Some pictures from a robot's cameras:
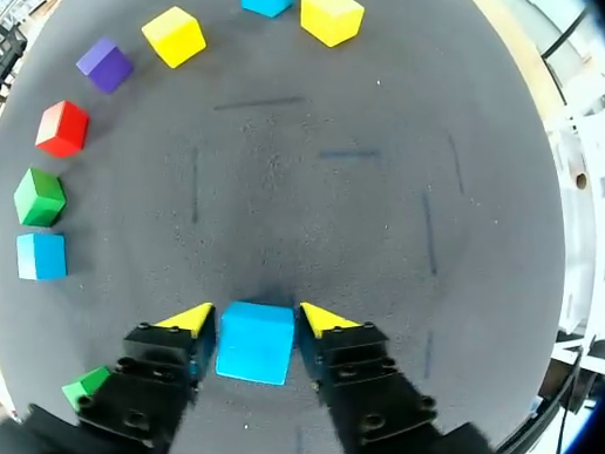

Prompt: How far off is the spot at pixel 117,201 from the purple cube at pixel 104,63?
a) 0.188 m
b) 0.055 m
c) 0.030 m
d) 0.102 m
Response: d

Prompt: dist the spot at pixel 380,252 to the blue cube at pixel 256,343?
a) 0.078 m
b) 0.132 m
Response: a

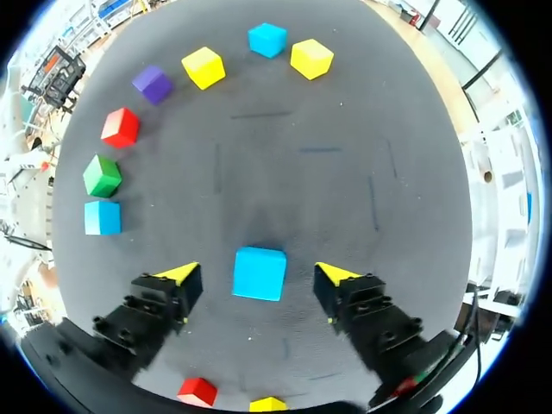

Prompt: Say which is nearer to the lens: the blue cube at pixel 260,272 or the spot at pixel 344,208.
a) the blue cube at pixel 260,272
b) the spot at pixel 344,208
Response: a

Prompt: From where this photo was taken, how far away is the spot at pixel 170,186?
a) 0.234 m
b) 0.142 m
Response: b

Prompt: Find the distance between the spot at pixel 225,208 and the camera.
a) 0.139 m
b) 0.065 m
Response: a

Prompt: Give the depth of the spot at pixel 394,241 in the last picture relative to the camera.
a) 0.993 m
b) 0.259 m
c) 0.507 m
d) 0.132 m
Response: d

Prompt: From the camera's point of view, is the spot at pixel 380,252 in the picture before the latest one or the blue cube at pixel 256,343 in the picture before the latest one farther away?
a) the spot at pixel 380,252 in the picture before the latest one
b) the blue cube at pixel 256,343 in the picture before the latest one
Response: a

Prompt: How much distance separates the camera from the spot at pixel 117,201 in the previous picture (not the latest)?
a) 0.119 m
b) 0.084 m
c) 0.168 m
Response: a

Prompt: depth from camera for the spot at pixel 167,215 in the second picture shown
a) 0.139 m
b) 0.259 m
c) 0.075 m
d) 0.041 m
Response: a

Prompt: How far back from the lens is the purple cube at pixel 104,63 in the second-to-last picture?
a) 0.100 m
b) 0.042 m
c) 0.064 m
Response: a

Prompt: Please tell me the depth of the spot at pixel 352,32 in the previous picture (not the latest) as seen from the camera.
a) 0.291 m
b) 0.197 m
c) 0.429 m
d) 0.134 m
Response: d

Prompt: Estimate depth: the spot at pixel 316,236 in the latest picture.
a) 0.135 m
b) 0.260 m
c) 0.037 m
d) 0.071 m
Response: a

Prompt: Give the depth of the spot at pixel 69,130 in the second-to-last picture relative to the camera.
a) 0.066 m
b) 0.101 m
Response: b

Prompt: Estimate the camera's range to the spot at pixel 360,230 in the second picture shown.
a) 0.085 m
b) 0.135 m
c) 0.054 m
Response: b

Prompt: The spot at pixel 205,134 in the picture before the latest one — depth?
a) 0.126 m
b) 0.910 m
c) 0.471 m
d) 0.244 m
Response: a

